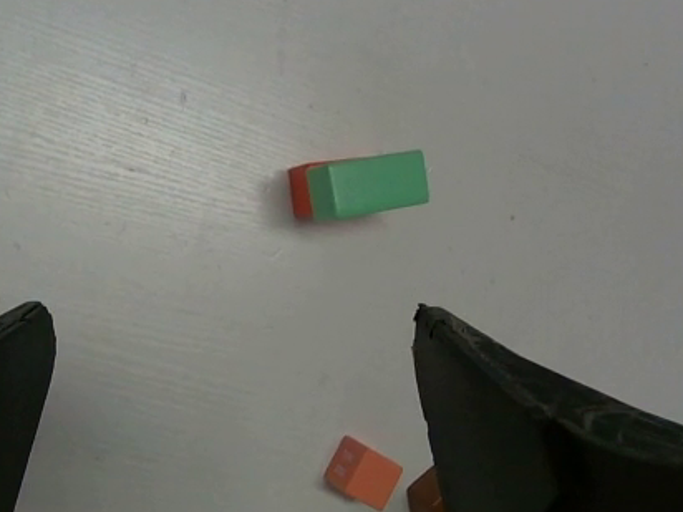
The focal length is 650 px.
<question>Quick check: width of the orange cube @ (360, 473)? Measure in cm. Digits only.</question>
<answer>3.9</answer>
<question>distance from camera to the orange-brown wooden cube @ (423, 492)? Measure in cm. Digits only.</question>
<answer>41.5</answer>
<question>Give the 3D distance separating the orange-brown wooden cube @ (423, 492) and the orange cube @ (360, 473). Measure in cm. Digits only.</question>
<answer>6.2</answer>
